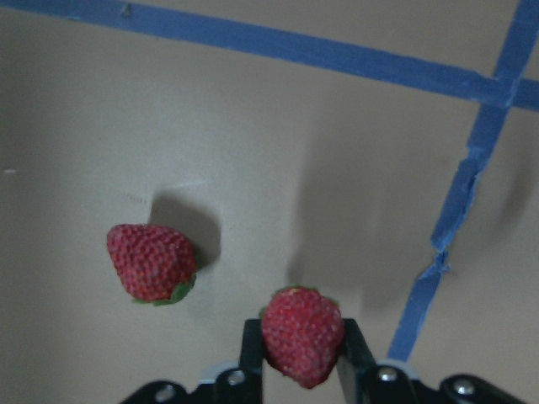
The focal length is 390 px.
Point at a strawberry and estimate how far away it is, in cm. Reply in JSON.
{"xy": [301, 320], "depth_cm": 13.7}
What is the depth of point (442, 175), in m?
0.15
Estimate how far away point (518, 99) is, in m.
0.14
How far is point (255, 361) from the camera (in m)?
0.12
